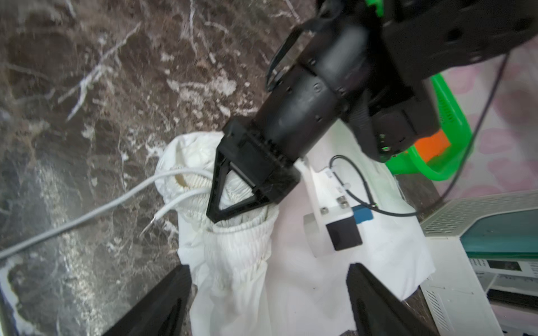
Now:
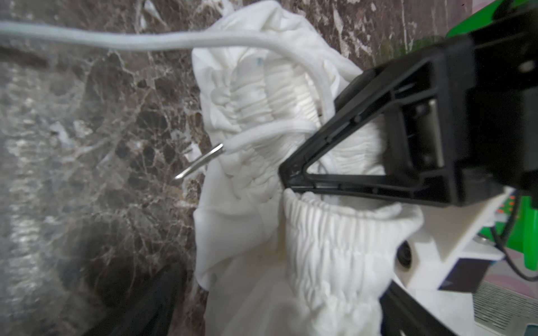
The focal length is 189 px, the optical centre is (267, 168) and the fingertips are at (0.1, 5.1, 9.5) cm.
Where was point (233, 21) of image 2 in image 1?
[162, 162]
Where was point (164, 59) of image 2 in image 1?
[139, 193]
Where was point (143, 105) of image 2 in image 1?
[138, 217]
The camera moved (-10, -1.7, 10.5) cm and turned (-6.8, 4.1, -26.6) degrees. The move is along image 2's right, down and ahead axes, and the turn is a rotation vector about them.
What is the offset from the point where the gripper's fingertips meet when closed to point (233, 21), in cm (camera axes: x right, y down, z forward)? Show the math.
Same point in image 1: (162, 162)
Lens distortion: small
Corrected for the turn = (162, 162) rotated by (6.8, -4.1, 26.6) degrees = (161, 86)
Disparity in x = 161 - 233 = -72 px
Pixels from centre = 161 - 267 = -106 px
Depth = (focal length × move right - pixels from centre × move ahead) / disparity = (189 × (-10) - (-106) × 10.5) / (-72) = (-1890 - (-1113)) / (-72) = -777 / (-72) = 10.8 cm
Right of the camera ≈ -1.9 cm
Down from the camera ≈ -7.9 cm
From the fingertips = (right, down, depth) - fingertips = (-1.9, -7.9, 10.8) - (0.1, 5.1, 9.5) = (-2.0, -13.0, 1.3) cm
Between the fingers? no
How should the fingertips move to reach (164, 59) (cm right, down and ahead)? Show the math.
Same point in image 1: (139, 193)
Lens distortion: small, but non-square pixels can throw off triangulation
Depth by eye ≈ 10.1 cm
Right of the camera ≈ -5.5 cm
Down from the camera ≈ -5.5 cm
From the fingertips = (right, down, depth) - fingertips = (-5.5, -5.5, 10.1) - (0.1, 5.1, 9.5) = (-5.6, -10.6, 0.6) cm
Between the fingers? no
